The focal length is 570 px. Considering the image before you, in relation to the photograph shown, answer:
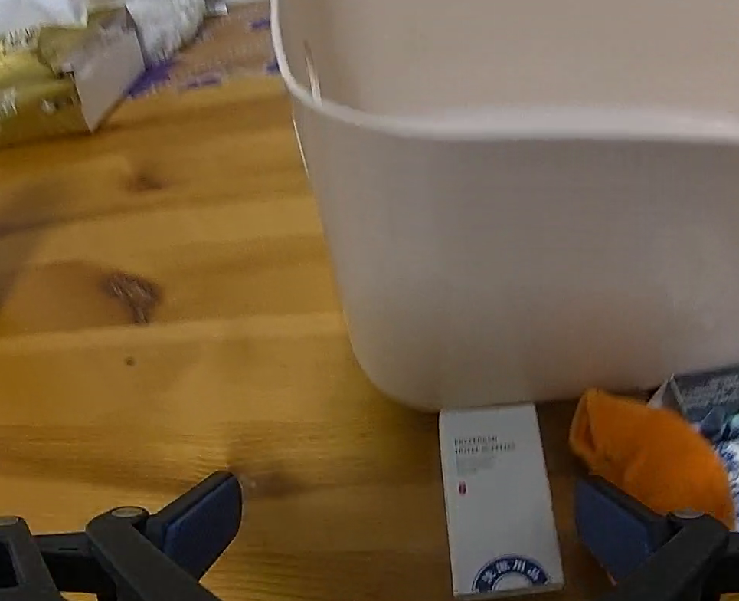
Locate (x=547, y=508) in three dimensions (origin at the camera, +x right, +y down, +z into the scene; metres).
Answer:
(0.052, 0.061, 0.156)

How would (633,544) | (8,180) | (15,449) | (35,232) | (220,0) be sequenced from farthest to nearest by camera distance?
(220,0) → (8,180) → (35,232) → (15,449) → (633,544)

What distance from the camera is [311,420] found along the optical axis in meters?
0.199

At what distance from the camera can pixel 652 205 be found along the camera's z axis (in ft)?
0.363

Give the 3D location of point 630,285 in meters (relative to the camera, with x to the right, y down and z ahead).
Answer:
(0.066, -0.005, 0.134)

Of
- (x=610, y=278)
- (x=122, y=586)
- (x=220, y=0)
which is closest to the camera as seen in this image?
(x=122, y=586)

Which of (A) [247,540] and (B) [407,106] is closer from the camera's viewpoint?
(A) [247,540]

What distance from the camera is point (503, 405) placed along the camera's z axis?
18.1 centimetres

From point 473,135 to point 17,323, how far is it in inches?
9.64

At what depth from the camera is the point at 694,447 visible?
149 mm

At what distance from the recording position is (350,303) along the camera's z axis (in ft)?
0.543

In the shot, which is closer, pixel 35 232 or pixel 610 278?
pixel 610 278

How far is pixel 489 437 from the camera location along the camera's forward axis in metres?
0.174

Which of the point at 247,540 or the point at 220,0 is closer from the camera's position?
the point at 247,540

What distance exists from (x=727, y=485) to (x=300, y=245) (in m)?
0.200

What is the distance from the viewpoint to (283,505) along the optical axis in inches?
7.03

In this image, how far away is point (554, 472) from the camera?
0.175 metres

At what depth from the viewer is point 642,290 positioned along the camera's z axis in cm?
13.6

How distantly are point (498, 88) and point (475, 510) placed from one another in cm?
23.4

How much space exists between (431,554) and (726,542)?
102 millimetres

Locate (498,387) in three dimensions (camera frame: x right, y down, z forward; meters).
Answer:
(0.040, 0.027, 0.173)

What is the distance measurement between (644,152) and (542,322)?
0.193ft

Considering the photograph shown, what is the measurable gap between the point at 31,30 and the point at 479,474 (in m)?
0.426
